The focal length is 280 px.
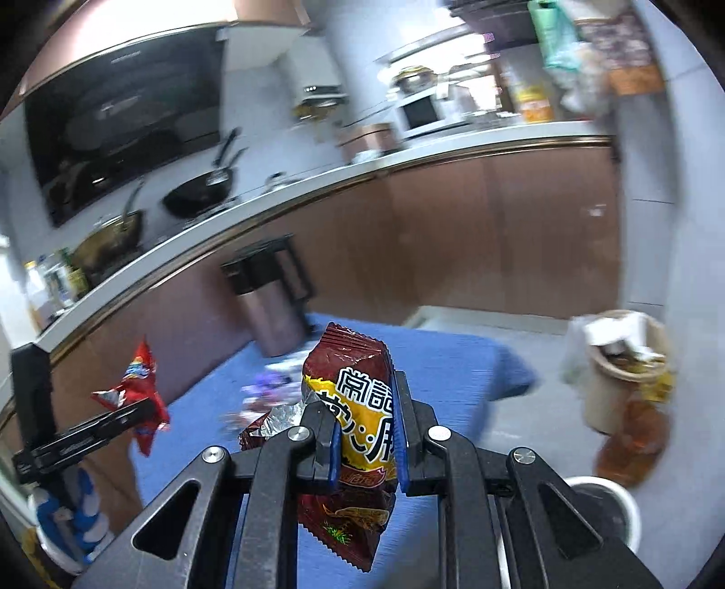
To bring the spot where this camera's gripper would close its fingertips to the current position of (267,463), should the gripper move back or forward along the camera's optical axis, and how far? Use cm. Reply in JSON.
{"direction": "back", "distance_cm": 6.6}

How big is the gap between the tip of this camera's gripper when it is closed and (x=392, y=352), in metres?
0.361

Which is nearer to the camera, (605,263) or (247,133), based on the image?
(605,263)

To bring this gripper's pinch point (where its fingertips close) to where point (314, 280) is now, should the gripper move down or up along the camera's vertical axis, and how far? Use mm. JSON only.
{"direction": "up", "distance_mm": 125}

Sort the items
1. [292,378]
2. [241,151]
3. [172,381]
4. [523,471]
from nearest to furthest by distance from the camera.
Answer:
[523,471]
[292,378]
[172,381]
[241,151]

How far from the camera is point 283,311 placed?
1.898ft

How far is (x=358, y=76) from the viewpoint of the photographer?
4.335ft

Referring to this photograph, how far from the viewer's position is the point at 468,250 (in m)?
1.019

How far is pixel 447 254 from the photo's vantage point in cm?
109.1

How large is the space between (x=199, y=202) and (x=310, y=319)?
0.588 m

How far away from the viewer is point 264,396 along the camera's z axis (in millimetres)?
422

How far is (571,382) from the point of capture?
0.723 metres

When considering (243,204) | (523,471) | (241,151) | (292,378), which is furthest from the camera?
(241,151)

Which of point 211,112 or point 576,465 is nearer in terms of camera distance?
point 576,465

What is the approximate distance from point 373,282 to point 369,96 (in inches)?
49.11

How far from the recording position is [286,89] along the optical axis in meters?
1.218

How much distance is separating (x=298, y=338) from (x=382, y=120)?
4.885ft

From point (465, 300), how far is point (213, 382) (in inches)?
39.40

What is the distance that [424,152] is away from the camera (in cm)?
89.7

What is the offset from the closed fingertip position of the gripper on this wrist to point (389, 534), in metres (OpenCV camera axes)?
(0.021, 0.189, 0.081)

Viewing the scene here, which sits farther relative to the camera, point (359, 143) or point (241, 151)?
point (359, 143)

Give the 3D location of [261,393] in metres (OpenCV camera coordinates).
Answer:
(-0.185, 0.147, 0.443)

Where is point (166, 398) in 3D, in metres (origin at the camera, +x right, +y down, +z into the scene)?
(-0.520, 0.231, 0.554)

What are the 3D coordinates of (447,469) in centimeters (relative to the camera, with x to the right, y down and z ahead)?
(2.1, 4.3, 6.4)

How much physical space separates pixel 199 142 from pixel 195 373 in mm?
1010

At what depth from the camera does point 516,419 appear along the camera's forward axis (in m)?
0.726

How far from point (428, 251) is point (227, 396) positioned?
93.4 cm
